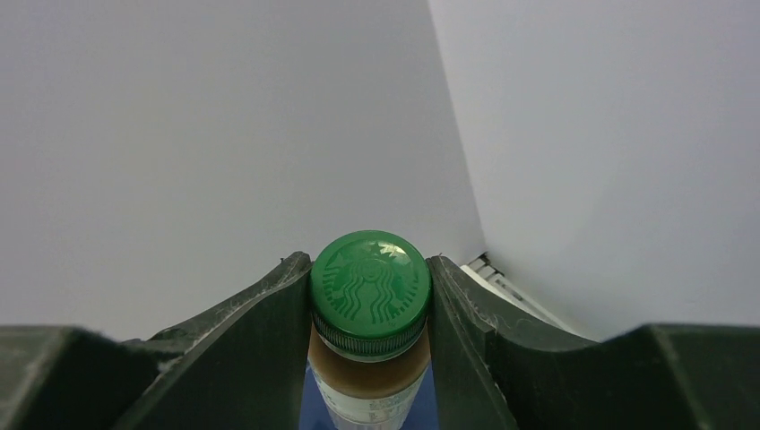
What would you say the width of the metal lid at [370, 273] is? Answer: 1.4 in
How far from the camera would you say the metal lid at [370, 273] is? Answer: 4.7 in
